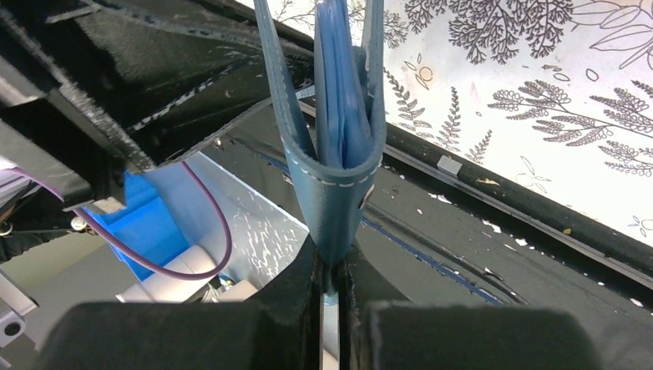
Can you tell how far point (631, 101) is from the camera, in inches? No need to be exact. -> About 5 in.
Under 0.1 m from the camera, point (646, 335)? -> no
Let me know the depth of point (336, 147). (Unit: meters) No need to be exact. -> Close to 0.10 m.
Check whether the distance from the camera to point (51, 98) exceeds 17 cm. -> no
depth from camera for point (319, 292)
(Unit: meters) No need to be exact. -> It's about 0.08 m away.
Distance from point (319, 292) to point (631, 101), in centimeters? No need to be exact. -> Around 14 cm, point to point.
